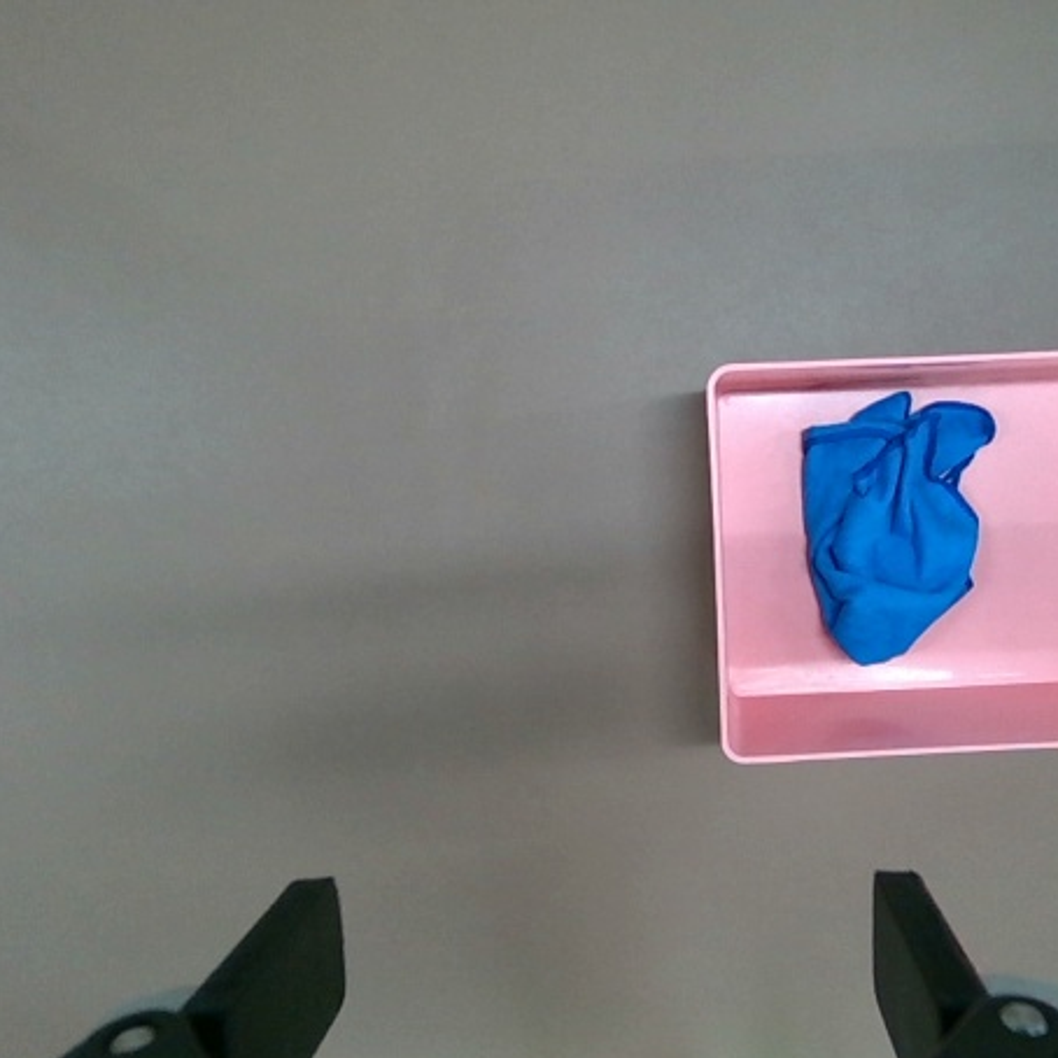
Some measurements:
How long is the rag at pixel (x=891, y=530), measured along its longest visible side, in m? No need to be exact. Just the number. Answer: 0.19
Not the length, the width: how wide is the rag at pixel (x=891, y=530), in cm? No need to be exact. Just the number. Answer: 12
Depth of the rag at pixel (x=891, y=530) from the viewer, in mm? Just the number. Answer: 602
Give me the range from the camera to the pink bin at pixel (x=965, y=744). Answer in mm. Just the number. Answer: 564
